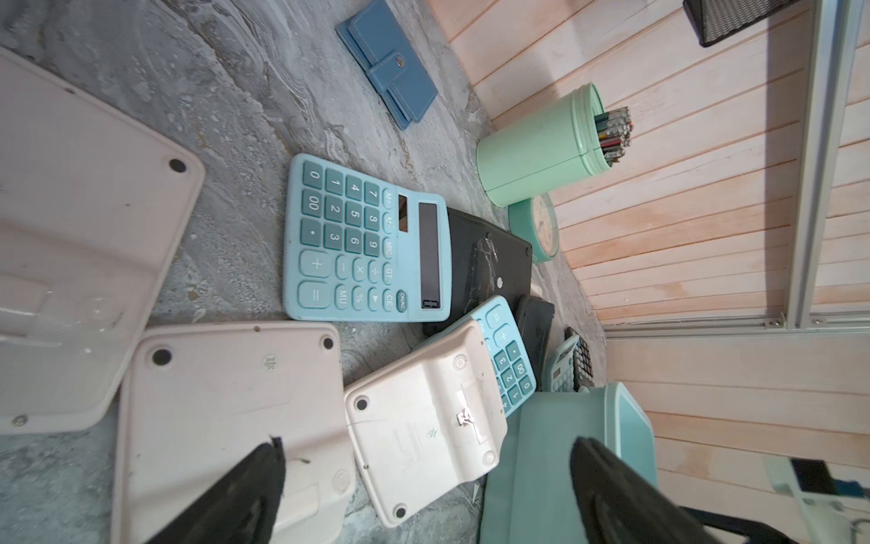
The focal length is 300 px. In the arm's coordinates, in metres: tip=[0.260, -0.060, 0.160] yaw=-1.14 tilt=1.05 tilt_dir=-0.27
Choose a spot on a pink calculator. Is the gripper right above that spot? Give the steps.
Pink calculator: at (409, 409)
Going straight down, the gripper lands at: (260, 409)
Error right in the picture ≈ 0.105 m
Error up in the picture ≈ -0.009 m
Picture right, in the arm's axes = (cos(yaw), sin(yaw)) = (cos(-1.14), sin(-1.14)) = (0.418, -0.909)
Picture up, in the arm's axes = (-sin(yaw), cos(yaw)) = (0.909, 0.418)
Move = error right × picture right + error up × picture up = 0.105 × (0.418, -0.909) + (-0.009) × (0.909, 0.418) = (0.036, -0.099) m
New position = tip + move = (0.260, -0.060) + (0.036, -0.099) = (0.296, -0.159) m
Distance to move = √(0.036² + (-0.099)²) = 0.105 m
Lined up (within 0.02 m)? 0.105 ≥ 0.02, so no
